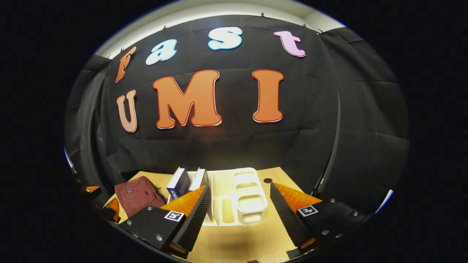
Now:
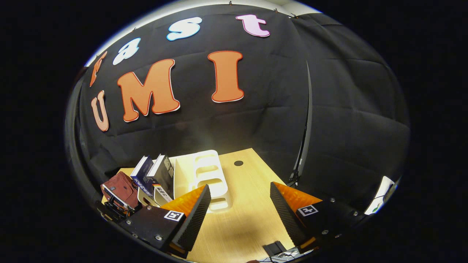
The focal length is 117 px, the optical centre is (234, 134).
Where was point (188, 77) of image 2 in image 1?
[232, 94]
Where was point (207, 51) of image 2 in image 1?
[251, 67]
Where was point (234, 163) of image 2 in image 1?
[264, 180]
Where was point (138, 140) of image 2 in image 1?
[169, 148]
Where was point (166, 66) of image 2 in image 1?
[210, 77]
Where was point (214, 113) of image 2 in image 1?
[253, 131]
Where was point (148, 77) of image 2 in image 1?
[190, 86]
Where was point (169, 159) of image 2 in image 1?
[207, 173]
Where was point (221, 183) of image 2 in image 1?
[260, 199]
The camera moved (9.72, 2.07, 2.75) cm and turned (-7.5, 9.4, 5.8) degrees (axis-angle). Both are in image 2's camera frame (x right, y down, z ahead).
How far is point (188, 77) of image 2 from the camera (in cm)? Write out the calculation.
Same point in image 1: (232, 94)
Lens distortion: too large to triangulate
Depth by eye ≈ 44.9 cm
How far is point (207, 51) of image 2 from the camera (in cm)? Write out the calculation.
Same point in image 1: (251, 67)
Lens distortion: too large to triangulate
Depth by eye ≈ 40.8 cm
